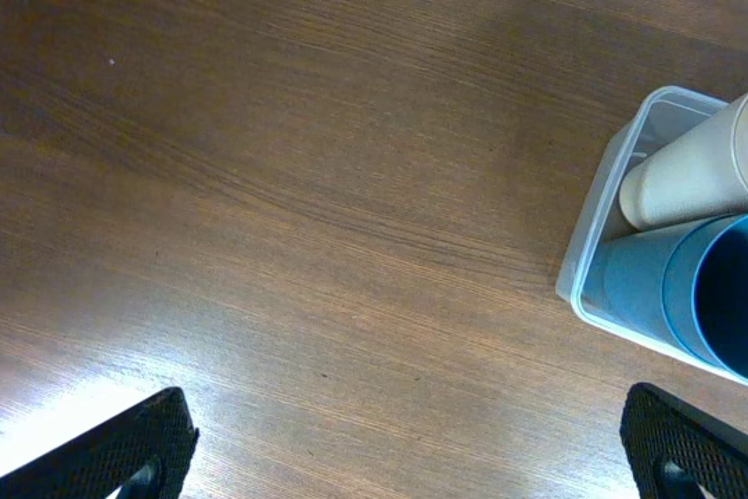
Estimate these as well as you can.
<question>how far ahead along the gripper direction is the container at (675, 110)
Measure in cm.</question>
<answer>27</answer>
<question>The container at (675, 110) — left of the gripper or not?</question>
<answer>no</answer>
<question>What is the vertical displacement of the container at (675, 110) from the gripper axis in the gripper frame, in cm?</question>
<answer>2 up</answer>
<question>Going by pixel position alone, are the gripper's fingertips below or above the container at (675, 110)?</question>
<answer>below</answer>
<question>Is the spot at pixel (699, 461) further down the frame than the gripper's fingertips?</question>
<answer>yes</answer>
